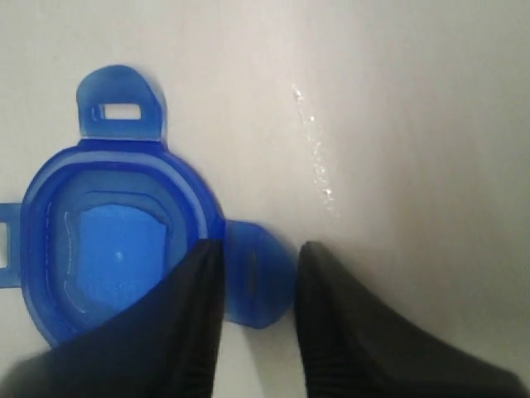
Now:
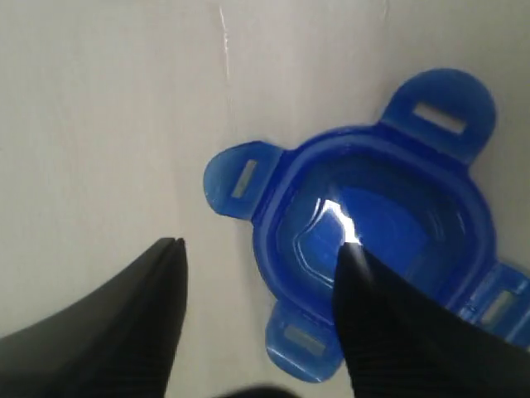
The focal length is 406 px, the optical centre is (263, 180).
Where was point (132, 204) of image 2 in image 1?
out of view
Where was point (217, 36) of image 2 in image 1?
out of view
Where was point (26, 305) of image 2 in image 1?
out of view
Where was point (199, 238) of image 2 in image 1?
out of view
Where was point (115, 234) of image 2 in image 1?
out of view
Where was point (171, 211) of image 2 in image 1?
out of view
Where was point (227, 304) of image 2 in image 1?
out of view
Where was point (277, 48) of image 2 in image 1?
out of view
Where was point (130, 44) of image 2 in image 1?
out of view
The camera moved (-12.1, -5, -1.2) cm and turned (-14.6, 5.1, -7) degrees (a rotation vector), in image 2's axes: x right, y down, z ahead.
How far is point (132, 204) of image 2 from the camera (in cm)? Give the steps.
In image 1: out of view, so can't triangulate
Depth ≈ 18.6 cm
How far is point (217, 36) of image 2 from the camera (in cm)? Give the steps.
In image 1: out of view, so can't triangulate
Depth ≈ 15.4 cm
